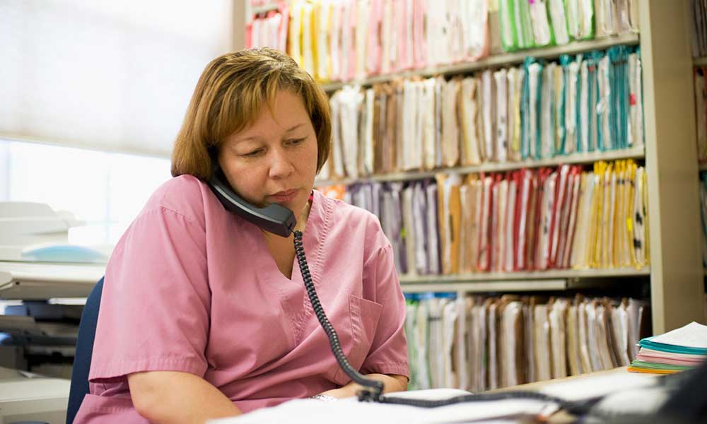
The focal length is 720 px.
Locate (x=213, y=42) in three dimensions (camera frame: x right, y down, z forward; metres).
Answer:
(-0.71, -0.86, 3.65)

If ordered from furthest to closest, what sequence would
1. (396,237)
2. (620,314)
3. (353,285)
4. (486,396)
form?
(396,237) → (620,314) → (353,285) → (486,396)

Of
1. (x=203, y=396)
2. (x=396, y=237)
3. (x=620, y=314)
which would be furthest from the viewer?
(x=396, y=237)

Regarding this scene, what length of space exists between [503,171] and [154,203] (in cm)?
192

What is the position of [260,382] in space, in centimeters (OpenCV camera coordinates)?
(-16, 30, 125)

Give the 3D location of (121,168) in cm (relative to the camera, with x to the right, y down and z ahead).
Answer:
(-104, -20, 322)

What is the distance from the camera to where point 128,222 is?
3.22 m

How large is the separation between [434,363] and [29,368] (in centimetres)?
148

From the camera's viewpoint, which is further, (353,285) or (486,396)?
(353,285)

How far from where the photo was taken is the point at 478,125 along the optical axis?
9.45 feet

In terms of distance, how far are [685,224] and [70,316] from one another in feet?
7.10

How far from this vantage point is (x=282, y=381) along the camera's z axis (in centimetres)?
128

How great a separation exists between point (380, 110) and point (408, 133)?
0.16m

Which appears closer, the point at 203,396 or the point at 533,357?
the point at 203,396

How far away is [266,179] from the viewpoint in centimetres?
134

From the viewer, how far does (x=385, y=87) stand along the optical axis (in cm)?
305

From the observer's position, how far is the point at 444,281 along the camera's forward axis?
2918mm

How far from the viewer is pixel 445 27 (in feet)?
9.66

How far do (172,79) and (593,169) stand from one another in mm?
1950

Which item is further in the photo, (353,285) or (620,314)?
(620,314)

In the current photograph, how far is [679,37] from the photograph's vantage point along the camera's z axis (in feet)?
9.07

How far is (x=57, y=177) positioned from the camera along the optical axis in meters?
2.92

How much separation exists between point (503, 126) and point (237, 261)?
1749 mm
